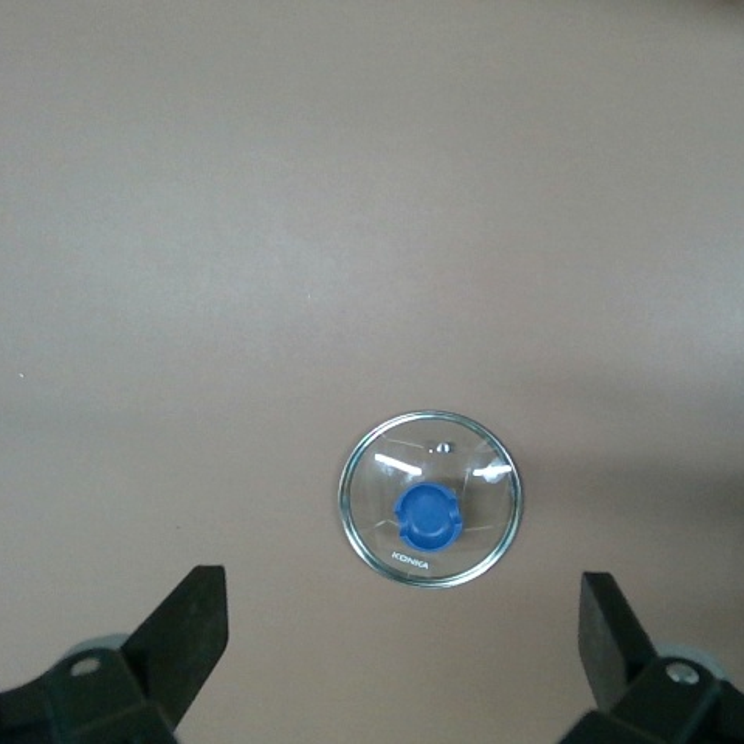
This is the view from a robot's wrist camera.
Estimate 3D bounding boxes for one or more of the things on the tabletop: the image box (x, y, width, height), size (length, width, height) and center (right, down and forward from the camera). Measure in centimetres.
clear glass lid: [339, 411, 183, 176], [16.9, 16.6, 5.2], [5.3, 12.4, 54.3] cm

